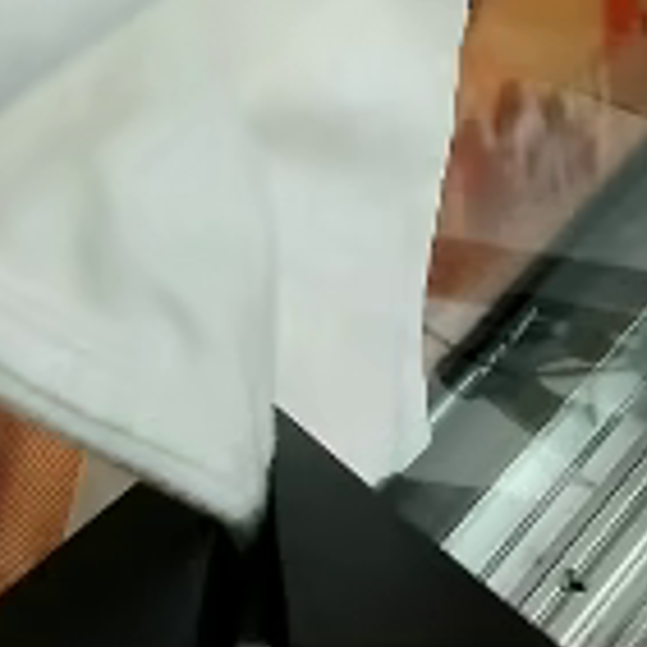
How far away does pixel 640,126 sit from the point where this was shot? [inches] Tell me briefly. Answer: The depth is 14 inches.
Depth reading at pixel 617,126? [inches] Tell me briefly. Answer: It's roughly 14 inches from the lens.
What's the distance to pixel 598,433 from the camera position? [inches] Tell me briefly. Answer: I'd say 16 inches.
Check whether pixel 607,139 lies at a greater depth than pixel 525,571. Yes or no? Answer: no
How far is pixel 607,139 to pixel 516,346? [inches] Tell me briefly. Answer: My estimate is 3 inches.
Guess how far pixel 617,245 is from the lens. [inches] Tell me briefly. Answer: Somewhere near 15 inches.
